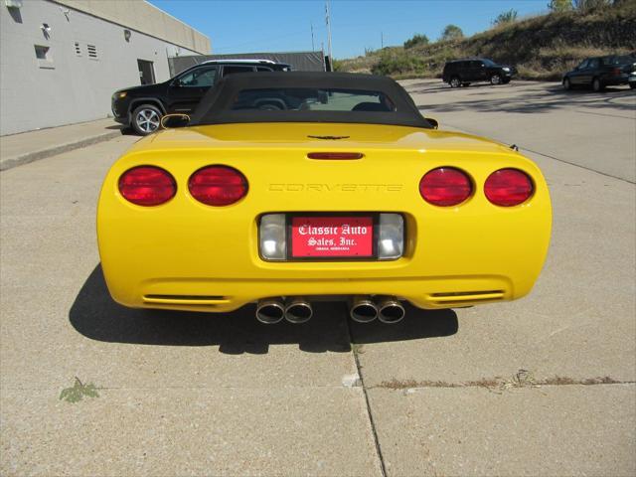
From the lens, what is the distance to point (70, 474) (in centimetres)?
171

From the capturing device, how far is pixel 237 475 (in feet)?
5.63

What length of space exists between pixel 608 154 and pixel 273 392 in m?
7.91

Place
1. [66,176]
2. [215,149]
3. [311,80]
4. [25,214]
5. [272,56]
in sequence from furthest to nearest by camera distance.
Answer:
[272,56] → [66,176] → [25,214] → [311,80] → [215,149]

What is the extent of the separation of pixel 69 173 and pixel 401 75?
5659cm

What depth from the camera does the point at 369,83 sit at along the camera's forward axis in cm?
353

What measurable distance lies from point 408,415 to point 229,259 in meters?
1.00

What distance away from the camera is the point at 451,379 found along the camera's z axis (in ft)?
7.48

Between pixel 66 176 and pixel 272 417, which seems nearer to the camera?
pixel 272 417

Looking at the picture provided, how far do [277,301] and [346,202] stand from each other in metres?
0.55

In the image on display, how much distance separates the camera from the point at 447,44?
208ft

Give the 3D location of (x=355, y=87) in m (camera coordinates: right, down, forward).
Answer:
(0.27, -1.10, 3.52)

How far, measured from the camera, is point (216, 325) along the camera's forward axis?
273cm

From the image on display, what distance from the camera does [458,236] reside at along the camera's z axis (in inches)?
80.1

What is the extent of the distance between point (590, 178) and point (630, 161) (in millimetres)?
1518

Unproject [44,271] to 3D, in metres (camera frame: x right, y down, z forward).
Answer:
(-1.97, 0.24, 3.47)

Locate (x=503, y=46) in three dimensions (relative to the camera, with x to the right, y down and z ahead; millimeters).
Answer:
(18689, -19391, 48531)

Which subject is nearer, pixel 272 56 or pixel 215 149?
pixel 215 149

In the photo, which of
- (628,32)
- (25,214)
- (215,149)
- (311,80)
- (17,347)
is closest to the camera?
(215,149)

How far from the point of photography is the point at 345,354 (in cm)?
248

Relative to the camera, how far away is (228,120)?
2916 mm

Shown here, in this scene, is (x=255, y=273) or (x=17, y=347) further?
(x=17, y=347)

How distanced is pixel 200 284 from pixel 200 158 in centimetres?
53
